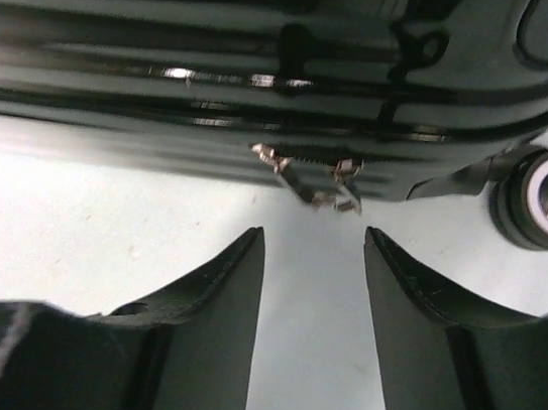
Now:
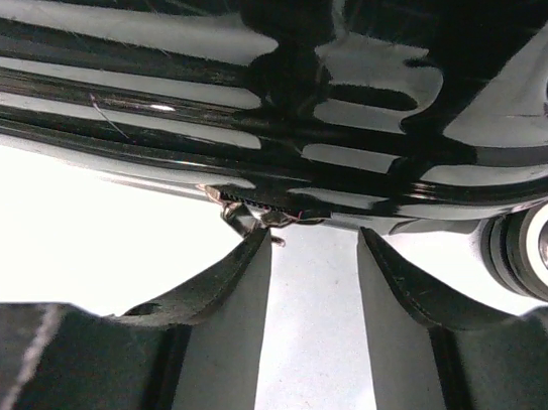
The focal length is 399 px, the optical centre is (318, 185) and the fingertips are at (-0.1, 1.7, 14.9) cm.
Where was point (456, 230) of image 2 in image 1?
[467, 191]
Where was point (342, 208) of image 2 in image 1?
[371, 159]
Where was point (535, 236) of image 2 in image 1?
[535, 190]
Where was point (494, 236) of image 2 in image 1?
[500, 196]
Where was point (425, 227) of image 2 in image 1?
[439, 188]
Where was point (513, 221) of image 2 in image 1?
[515, 179]
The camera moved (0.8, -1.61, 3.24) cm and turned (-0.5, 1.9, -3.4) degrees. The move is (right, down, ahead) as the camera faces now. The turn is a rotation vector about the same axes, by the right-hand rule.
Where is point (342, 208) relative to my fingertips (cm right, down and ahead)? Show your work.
Same point in image 1: (371, 159)
Lens distortion: small
With the camera's turn undone = (371, 159) rotated by (0.5, -1.9, 3.4) degrees = (359, 158)
Parallax in y = 158 - 208 = -50 px
Pixels from centre = 158 - 185 = -27 px
Depth = (focal length * move down - pixels from centre * move ahead) / parallax = (399 * (-1.61) - (-27) * 3.24) / (-50) = (-642.39 - (-87.48)) / (-50) = -554.91 / (-50) = 11.1 cm
Right of the camera = (x - centre x) * depth / focal length = (342 - 318) * 11.1 / 399 = 0.7 cm
Down from the camera = (y - centre y) * depth / focal length = (208 - 185) * 11.1 / 399 = 0.6 cm
Offset = (right, down, depth) - fingertips = (0.7, 0.6, 11.1) - (-0.1, 1.7, 14.9) = (0.8, -1.1, -3.8) cm
Would closing now pinch that exact spot? no
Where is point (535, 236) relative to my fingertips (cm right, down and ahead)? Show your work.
Same point in image 1: (535, 190)
Lens distortion: small
With the camera's turn undone = (535, 190) rotated by (0.5, -1.9, 3.4) degrees = (518, 199)
Parallax in y = 199 - 236 = -37 px
Pixels from centre = 199 - 185 = 14 px
Depth = (focal length * move down - pixels from centre * move ahead) / parallax = (399 * (-1.61) - 14 * 3.24) / (-37) = (-642.39 - 45.36) / (-37) = -687.75 / (-37) = 18.6 cm
Right of the camera = (x - centre x) * depth / focal length = (535 - 318) * 18.6 / 399 = 10.1 cm
Down from the camera = (y - centre y) * depth / focal length = (236 - 185) * 18.6 / 399 = 2.4 cm
Offset = (right, down, depth) - fingertips = (10.1, 2.4, 18.6) - (-0.1, 1.7, 14.9) = (10.2, 0.7, 3.7) cm
Would closing now pinch that exact spot? no
